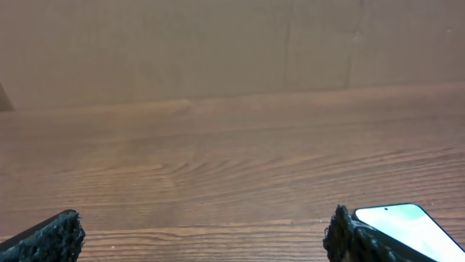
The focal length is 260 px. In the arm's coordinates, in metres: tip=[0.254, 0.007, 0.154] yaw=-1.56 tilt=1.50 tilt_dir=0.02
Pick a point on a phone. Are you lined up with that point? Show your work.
Phone: pixel (412, 227)
Spot straight below the gripper: below the picture
Gap right in the picture ≈ 0.199 m
Gap up in the picture ≈ 0.113 m
Picture right, in the arm's axes = (cos(yaw), sin(yaw)) = (cos(-1.56), sin(-1.56)) = (0.011, -1.000)
Picture up, in the arm's axes = (-sin(yaw), cos(yaw)) = (1.000, 0.011)
Move = gap right × picture right + gap up × picture up = 0.199 × (0.011, -1.000) + 0.113 × (1.000, 0.011) = (0.115, -0.198) m
New position = tip + move = (0.254, 0.007) + (0.115, -0.198) = (0.369, -0.191) m
Distance to move = √(0.115² + (-0.198)²) = 0.229 m
Lined up (within 0.02 m)? 0.229 ≥ 0.02, so no
